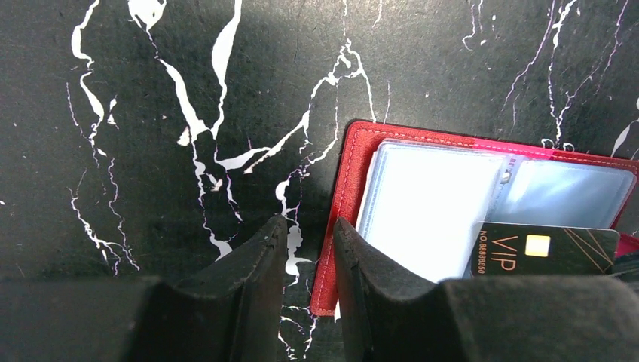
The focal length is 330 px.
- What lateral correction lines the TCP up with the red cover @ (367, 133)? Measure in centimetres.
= right by 2.5
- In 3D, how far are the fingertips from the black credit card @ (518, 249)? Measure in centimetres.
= 9.7
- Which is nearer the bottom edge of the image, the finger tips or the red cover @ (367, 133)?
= the finger tips
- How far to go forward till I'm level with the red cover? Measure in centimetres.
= 2.3
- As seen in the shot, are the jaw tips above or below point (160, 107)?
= below
